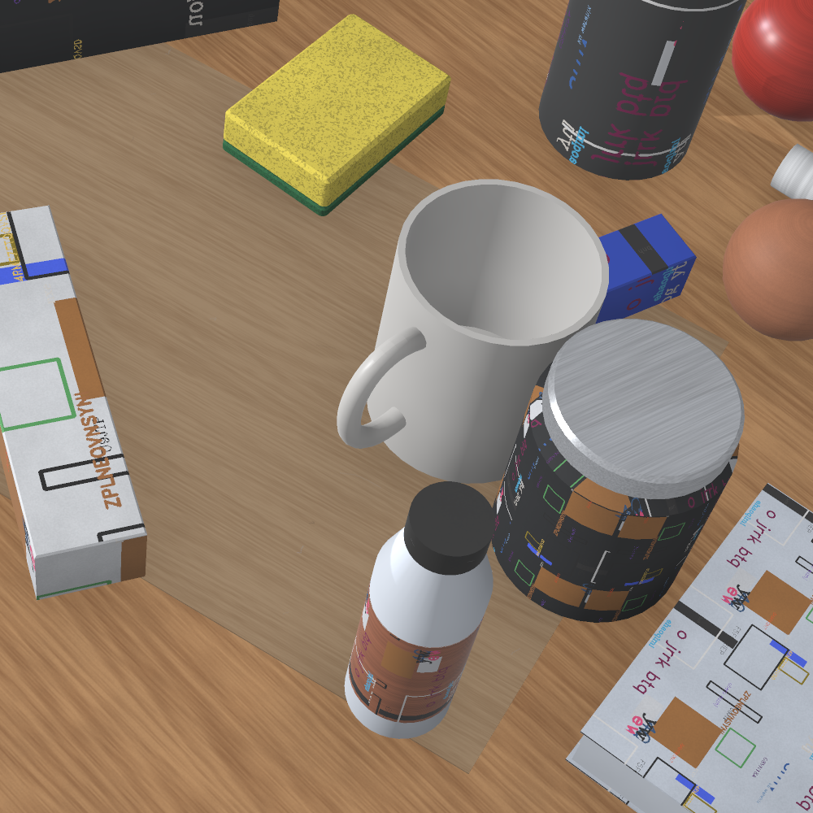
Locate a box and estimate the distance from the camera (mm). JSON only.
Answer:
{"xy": [59, 423], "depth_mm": 720}

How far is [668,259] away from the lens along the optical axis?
0.825 meters

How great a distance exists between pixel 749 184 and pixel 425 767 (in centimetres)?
37.0

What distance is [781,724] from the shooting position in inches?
27.49

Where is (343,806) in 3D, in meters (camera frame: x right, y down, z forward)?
(-0.024, 0.154, 0.681)

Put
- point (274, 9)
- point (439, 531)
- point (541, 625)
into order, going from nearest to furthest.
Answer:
point (439, 531) < point (541, 625) < point (274, 9)

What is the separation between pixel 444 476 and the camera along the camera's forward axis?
0.771 meters

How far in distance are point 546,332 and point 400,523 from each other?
11.2cm

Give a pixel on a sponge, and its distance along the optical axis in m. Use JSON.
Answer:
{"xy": [336, 114], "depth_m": 0.854}

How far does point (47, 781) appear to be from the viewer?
670 mm

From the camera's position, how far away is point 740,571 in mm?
736

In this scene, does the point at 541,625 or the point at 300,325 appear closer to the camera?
the point at 541,625

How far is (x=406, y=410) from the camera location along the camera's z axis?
750 mm

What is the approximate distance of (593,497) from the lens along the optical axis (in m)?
0.667

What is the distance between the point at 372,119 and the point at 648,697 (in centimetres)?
31.9

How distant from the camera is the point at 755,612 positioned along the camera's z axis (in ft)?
2.382

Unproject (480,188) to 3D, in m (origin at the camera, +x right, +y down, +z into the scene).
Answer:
(0.031, -0.091, 0.741)

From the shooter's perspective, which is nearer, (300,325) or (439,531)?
(439,531)

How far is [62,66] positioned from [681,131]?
309 millimetres
